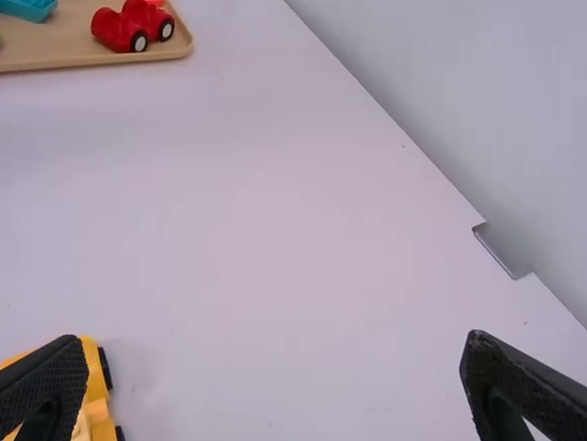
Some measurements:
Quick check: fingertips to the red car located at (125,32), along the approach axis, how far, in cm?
about 41.0 cm
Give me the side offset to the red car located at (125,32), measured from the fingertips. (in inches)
left by 6.5 in
